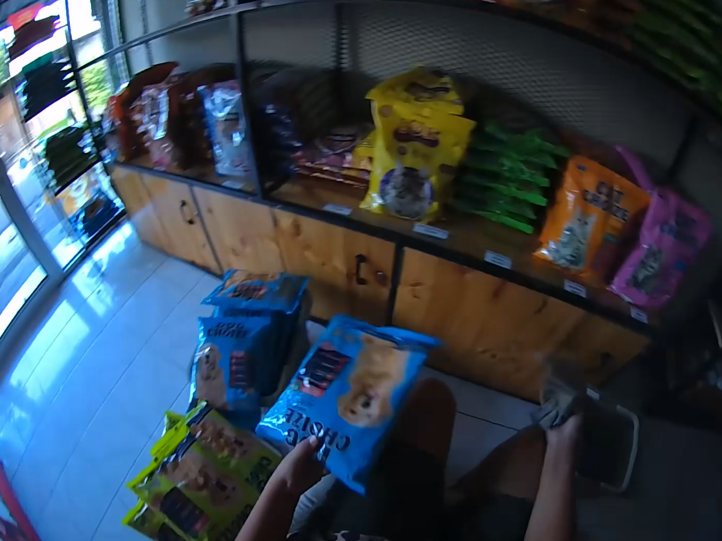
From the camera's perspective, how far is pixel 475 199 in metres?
0.724

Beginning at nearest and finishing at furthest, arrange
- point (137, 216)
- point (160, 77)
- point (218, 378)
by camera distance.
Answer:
point (218, 378) < point (160, 77) < point (137, 216)

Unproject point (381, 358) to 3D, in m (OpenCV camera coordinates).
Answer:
(0.034, 0.148, 0.516)

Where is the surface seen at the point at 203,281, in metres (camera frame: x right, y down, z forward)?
(-0.706, 0.048, 1.298)

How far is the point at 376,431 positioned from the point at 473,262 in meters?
0.419

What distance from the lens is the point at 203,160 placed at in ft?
2.973

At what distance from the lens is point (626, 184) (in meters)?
0.463

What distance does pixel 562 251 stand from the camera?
0.589 meters

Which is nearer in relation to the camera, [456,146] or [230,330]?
[456,146]

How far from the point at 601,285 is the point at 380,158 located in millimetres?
607

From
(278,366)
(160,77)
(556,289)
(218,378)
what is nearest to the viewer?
(556,289)

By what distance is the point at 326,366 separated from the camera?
51.0 centimetres

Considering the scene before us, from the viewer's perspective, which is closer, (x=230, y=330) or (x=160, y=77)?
(x=230, y=330)

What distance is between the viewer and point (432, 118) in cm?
58.2

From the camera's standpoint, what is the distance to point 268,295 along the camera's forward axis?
875 mm

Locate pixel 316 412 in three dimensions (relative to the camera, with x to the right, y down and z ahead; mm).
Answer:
(-66, 211, 437)

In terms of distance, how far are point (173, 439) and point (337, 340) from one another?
0.456 metres

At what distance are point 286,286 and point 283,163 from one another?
363 mm

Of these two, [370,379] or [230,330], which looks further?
[230,330]

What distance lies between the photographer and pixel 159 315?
1.196 m

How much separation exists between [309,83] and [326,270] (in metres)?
0.571

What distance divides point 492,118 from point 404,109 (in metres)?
0.204

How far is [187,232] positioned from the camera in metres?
1.218
